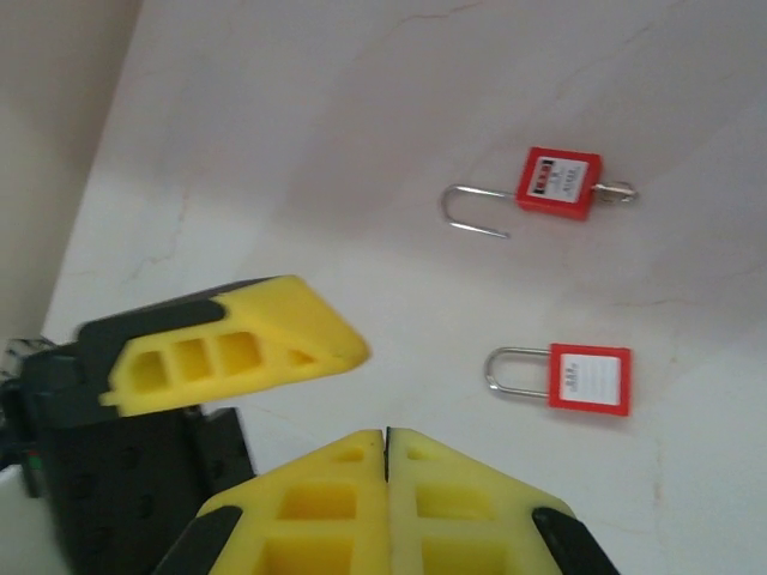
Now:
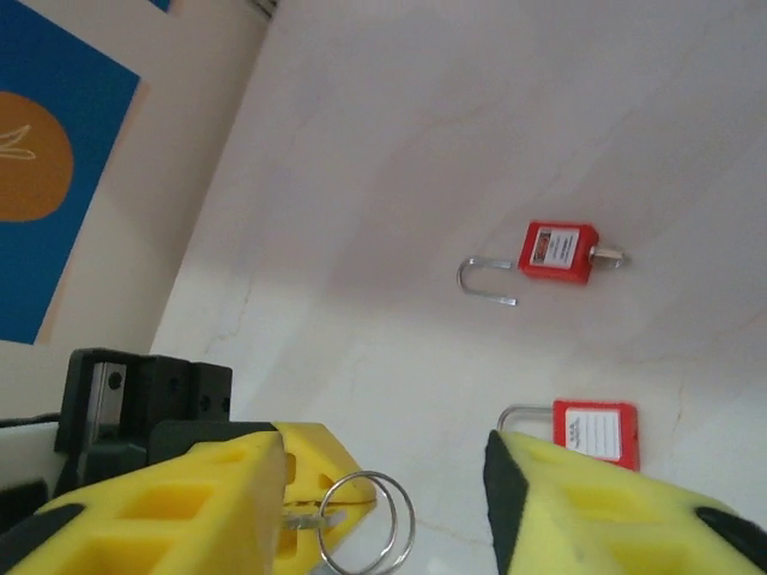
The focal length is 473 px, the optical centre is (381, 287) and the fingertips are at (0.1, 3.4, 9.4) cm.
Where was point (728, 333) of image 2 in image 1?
[732, 279]
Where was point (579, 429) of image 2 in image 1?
[576, 372]
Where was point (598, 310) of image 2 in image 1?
[598, 249]
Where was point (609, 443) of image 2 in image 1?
[607, 388]
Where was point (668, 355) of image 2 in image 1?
[668, 299]
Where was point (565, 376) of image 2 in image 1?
[557, 317]
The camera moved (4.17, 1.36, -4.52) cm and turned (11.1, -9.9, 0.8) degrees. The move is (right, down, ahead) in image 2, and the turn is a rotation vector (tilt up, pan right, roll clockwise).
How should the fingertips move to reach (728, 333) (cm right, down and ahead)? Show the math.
In image 1: (732, 279)
Lens distortion: small
Without the rotation = (732, 279) rotated by (-11.1, 9.9, -0.8) degrees = (887, 372)
Disparity in x = 887 - 728 = 159 px
Pixels from centre = 887 - 381 = 506 px
Depth = (focal length * move right - pixels from centre * move ahead) / disparity = (473 * 4.17 - 506 * (-4.52)) / 159 = (1972.41 - (-2287.12)) / 159 = 4259.53 / 159 = 26.8 cm
Right of the camera ≈ 19.9 cm
Down from the camera ≈ 2.7 cm
Offset = (right, down, depth) - fingertips = (19.9, 2.7, 26.8) - (0.1, 3.4, 9.4) = (19.8, -0.7, 17.4) cm
Between the fingers? no
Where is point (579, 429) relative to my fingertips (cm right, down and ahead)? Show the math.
In image 1: (576, 372)
Lens distortion: small
Without the rotation = (576, 372) rotated by (-11.1, 9.9, -0.8) degrees = (698, 481)
Disparity in x = 698 - 579 = 119 px
Pixels from centre = 698 - 381 = 317 px
Depth = (focal length * move right - pixels from centre * move ahead) / disparity = (473 * 4.17 - 317 * (-4.52)) / 119 = (1972.41 - (-1432.84)) / 119 = 3405.25 / 119 = 28.6 cm
Right of the camera ≈ 12.1 cm
Down from the camera ≈ 8.7 cm
Offset = (right, down, depth) - fingertips = (12.1, 8.7, 28.6) - (0.1, 3.4, 9.4) = (12.0, 5.3, 19.2) cm
Between the fingers? no
